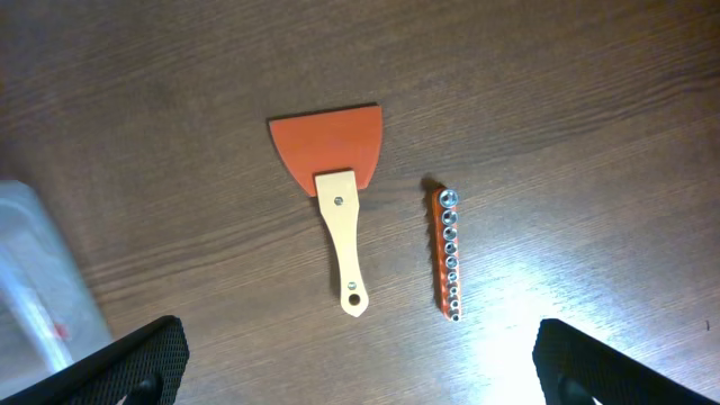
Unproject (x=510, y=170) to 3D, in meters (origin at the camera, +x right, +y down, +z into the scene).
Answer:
(0.142, -0.028, 0.336)

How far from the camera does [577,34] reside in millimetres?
329

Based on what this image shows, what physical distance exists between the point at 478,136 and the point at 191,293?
29.9 cm

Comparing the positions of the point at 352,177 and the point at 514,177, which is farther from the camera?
the point at 514,177

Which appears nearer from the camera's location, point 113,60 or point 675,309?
point 113,60

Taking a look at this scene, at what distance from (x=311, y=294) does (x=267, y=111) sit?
0.557 ft

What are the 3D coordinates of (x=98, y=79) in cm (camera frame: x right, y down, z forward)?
(-22.5, -10.7, 31.5)

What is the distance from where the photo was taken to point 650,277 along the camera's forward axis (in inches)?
13.79

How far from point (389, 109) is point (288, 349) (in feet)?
0.79

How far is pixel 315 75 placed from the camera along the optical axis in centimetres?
32.2

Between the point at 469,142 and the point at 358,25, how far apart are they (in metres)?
0.14

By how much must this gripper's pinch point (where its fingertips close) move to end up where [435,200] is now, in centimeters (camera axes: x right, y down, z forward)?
(7.0, -3.5, 22.9)

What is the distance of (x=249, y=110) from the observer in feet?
1.06

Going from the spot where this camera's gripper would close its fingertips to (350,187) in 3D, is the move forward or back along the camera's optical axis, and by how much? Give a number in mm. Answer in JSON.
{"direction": "forward", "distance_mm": 220}

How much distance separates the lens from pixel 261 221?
0.33 metres

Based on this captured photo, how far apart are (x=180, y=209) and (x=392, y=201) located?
0.626 ft

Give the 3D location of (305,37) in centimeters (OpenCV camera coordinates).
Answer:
(-4.5, -14.4, 31.9)

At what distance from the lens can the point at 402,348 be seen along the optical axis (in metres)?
0.35

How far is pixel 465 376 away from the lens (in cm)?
35.1

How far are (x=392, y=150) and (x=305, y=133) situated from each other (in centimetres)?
7.8

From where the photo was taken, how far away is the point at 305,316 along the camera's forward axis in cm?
33.9

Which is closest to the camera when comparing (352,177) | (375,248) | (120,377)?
(120,377)

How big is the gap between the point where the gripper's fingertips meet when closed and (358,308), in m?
0.24

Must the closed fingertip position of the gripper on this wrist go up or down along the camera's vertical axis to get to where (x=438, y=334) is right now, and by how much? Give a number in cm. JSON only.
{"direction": "down", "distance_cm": 9.2}

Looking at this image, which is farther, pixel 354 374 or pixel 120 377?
pixel 354 374

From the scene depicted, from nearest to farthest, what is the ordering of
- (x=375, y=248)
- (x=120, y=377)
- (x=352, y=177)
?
(x=120, y=377)
(x=352, y=177)
(x=375, y=248)

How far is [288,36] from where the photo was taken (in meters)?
0.32
